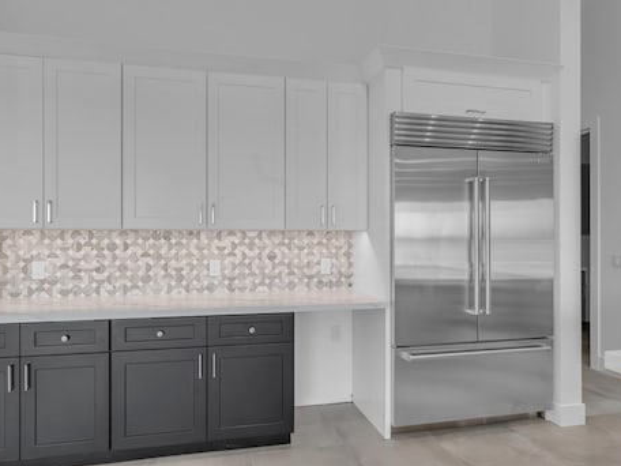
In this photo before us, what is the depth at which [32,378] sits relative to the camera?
2554 mm

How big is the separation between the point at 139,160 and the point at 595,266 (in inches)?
170

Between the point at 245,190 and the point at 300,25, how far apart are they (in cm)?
143

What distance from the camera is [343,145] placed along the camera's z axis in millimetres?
3386

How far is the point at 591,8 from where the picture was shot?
16.3 ft

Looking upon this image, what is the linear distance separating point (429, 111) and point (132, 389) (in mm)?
2470

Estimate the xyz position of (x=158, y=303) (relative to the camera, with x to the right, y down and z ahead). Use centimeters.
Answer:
(-94, 43, 303)

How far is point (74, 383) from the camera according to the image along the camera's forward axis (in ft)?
8.58

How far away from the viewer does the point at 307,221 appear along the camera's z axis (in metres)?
3.31

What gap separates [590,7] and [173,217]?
4572 millimetres

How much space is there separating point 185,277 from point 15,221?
3.64ft

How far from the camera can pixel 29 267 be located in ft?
10.4

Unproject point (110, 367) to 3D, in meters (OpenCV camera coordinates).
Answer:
(-1.10, 0.74, 2.67)

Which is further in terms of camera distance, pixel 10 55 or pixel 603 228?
pixel 603 228

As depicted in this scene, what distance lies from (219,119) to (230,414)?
1813 millimetres

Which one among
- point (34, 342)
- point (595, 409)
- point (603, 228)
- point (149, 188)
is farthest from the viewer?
point (603, 228)

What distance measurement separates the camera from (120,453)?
2740 mm

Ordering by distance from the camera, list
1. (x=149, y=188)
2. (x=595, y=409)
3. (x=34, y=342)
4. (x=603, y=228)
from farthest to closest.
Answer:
(x=603, y=228), (x=595, y=409), (x=149, y=188), (x=34, y=342)

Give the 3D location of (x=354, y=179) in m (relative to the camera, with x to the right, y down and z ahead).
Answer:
(0.30, -0.37, 3.40)

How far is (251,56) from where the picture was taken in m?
3.39

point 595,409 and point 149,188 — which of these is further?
point 595,409

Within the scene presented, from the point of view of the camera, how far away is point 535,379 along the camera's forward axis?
3.40 m

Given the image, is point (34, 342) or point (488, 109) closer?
point (34, 342)
